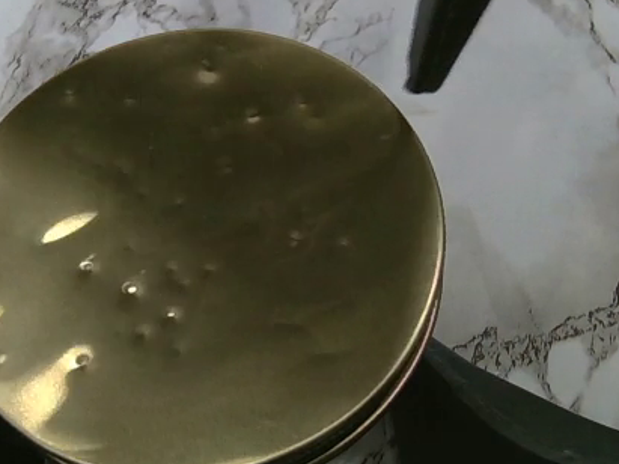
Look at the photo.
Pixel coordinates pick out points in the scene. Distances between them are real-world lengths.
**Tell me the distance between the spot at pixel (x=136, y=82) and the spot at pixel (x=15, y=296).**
43mm

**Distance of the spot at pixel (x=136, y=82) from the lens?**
104mm

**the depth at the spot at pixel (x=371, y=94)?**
104mm

